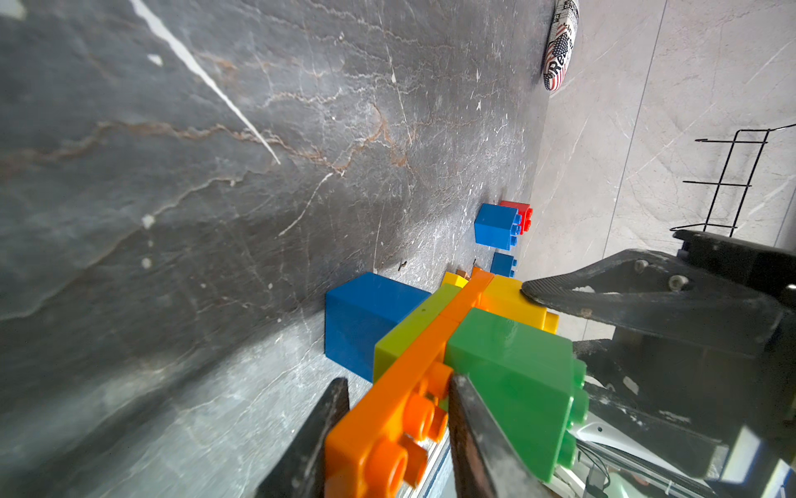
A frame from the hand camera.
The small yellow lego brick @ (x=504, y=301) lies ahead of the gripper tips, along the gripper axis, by 4 cm.
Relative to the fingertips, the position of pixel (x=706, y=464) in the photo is lower.
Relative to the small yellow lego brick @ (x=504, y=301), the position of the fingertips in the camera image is lower.
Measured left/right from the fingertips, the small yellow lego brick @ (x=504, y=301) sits 5 cm right.
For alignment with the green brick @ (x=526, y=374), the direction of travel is right.
